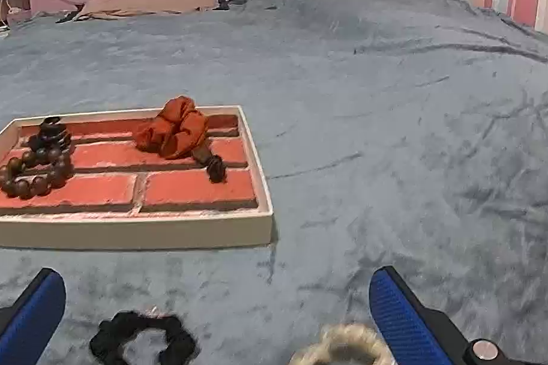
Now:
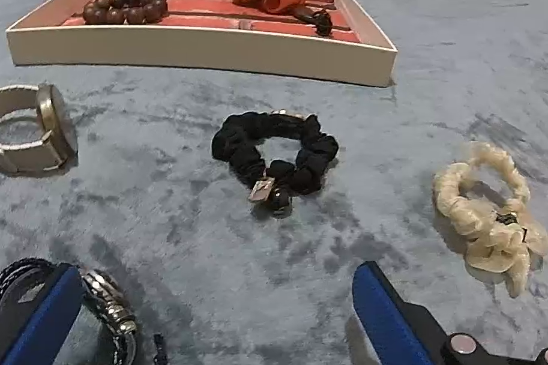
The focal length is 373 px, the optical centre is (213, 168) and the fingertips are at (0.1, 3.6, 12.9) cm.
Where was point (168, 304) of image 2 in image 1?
out of view
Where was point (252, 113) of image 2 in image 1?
[124, 312]
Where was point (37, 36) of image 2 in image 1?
out of view
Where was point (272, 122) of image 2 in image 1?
[139, 322]
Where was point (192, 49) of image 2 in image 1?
[83, 234]
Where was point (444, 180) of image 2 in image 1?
out of view
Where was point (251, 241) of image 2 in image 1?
out of view
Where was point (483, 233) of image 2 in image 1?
out of view
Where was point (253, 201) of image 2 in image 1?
out of view
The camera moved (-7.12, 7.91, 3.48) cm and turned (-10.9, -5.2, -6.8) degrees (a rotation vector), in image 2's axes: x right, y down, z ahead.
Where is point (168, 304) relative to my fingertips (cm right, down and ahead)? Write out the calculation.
Match in image 1: out of view, so can't triangulate
Depth ≈ 14.4 cm
Right of the camera ≈ -1.8 cm
Down from the camera ≈ 5.6 cm
From the fingertips = (right, down, depth) − fingertips = (-1.8, 5.6, 14.4) − (0.1, 3.6, 12.9) = (-1.9, 2.0, 1.5) cm
Between the fingers? no
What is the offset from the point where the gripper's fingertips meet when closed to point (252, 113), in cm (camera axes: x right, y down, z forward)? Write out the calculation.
Match in image 1: (124, 312)
Lens distortion: too large to triangulate
Depth ≈ 22.1 cm
Right of the camera = (x − centre x) × depth ÷ focal length = (252 − 213) × 22.1 ÷ 373 = 2.3 cm
Down from the camera = (y − centre y) × depth ÷ focal length = (113 − 168) × 22.1 ÷ 373 = -3.3 cm
From the fingertips = (right, down, depth) − fingertips = (2.3, -3.3, 22.1) − (0.1, 3.6, 12.9) = (2.2, -6.9, 9.2) cm
Between the fingers? no
